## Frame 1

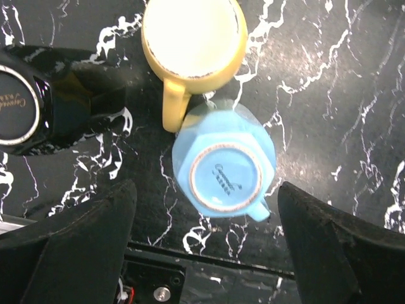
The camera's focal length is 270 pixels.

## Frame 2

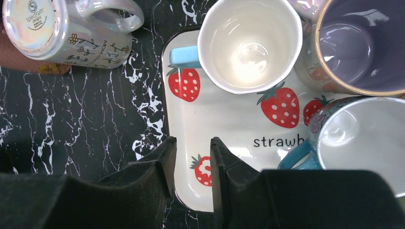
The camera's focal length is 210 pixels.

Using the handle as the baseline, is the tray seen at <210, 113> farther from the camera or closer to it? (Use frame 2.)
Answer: Farther
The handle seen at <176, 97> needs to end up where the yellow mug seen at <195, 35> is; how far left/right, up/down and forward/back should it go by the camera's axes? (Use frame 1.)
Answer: Right: 14 mm / up: 30 mm / back: 29 mm
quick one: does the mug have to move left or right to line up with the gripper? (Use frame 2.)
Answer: Left
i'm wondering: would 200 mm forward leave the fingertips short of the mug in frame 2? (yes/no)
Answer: No
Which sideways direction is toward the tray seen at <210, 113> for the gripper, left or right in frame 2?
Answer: Right
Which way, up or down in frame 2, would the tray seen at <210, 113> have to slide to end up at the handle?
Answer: Up
